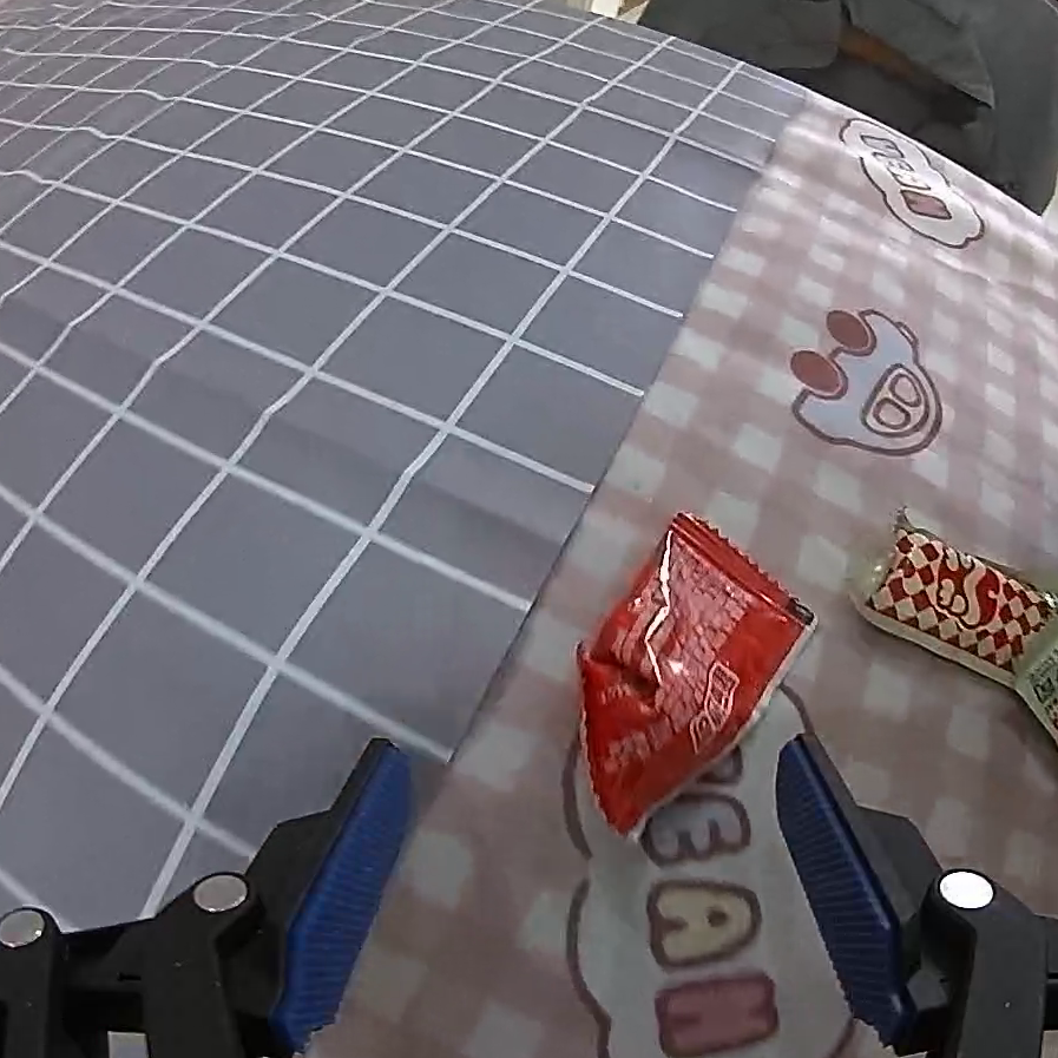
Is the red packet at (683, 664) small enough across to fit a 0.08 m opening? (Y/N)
Y

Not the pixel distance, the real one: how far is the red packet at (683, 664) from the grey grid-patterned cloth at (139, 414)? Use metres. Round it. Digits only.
0.14

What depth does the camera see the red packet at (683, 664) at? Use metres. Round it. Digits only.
0.13

